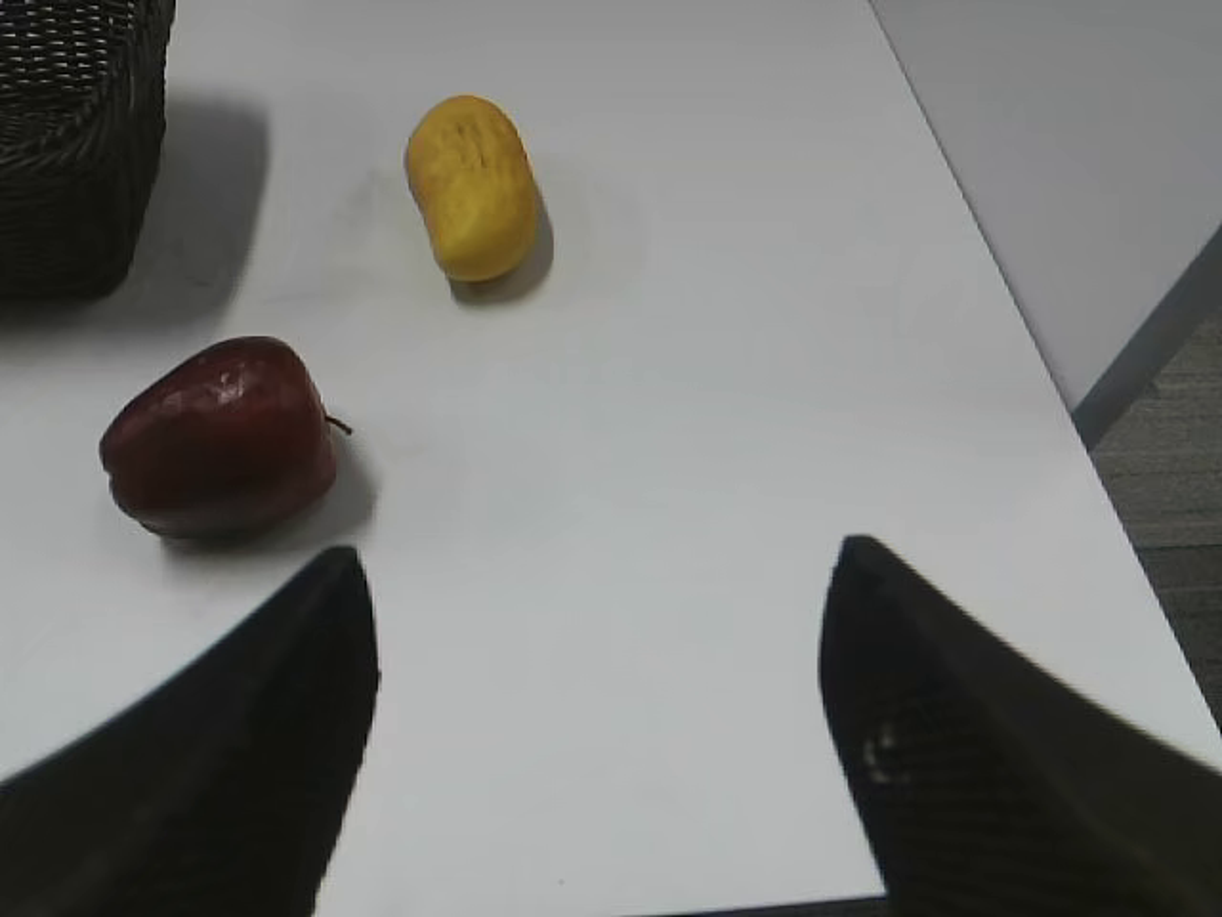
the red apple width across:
8.3 cm
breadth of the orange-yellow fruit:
5.9 cm
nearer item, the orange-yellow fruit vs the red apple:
the red apple
